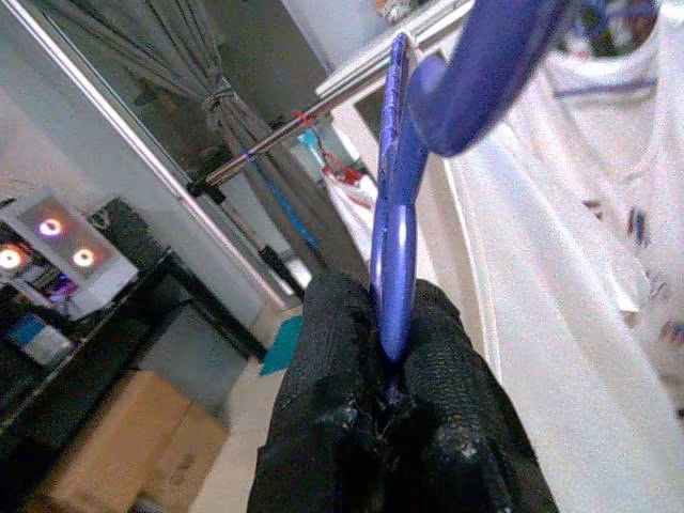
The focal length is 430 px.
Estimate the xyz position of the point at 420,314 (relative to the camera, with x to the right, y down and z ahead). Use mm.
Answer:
(14, 11, 75)

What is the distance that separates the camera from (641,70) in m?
0.420

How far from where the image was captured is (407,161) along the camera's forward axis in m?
0.067

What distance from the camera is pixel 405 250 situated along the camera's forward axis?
71 millimetres

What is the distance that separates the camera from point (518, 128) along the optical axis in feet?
1.903

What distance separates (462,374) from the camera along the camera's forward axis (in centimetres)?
6.2

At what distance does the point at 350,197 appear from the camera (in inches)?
26.63

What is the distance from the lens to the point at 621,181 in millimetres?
514

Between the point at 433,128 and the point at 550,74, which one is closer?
the point at 433,128

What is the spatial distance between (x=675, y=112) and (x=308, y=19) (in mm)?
1039

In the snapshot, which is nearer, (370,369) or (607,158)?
(370,369)

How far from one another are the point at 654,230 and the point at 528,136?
0.190m

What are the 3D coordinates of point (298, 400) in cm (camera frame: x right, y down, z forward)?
(-0.6, 2.1, 6.0)

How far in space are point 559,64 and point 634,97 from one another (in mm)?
92

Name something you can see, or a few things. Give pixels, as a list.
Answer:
- purple hanger (398, 204)

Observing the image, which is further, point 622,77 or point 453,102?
point 622,77

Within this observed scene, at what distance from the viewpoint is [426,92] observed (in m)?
0.060
